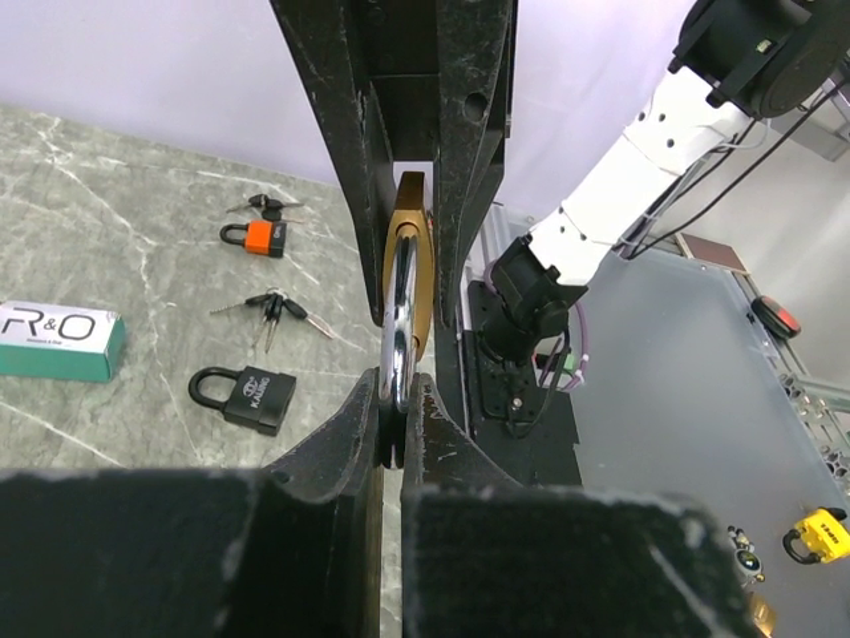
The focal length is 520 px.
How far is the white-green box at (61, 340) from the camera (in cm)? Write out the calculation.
Actual size ~ 6.1 cm
Edges: (58, 379), (64, 306)
Size in pixels = sqrt((64 - 58)**2 + (379 - 306)**2) = 73 px
Distance from the camera = focal length * actual size / size in pixels = 520 * 6.1 / 73 = 43.5 cm
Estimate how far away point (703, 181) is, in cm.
80.6
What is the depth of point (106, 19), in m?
0.596
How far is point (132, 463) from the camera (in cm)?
41.0
